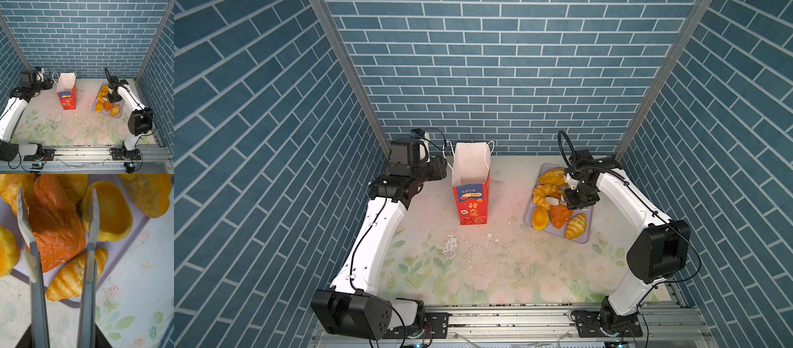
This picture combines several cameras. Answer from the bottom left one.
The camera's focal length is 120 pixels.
depth of the reddish pastry at x=54, y=225: 0.144m
depth to the spot at x=40, y=178: 0.135m
farther item, the spot at x=49, y=204 vs the spot at x=109, y=296: The spot at x=109, y=296
distant one of the spot at x=88, y=190, the spot at x=16, y=191: The spot at x=88, y=190
the spot at x=48, y=267 depth value: 0.184m
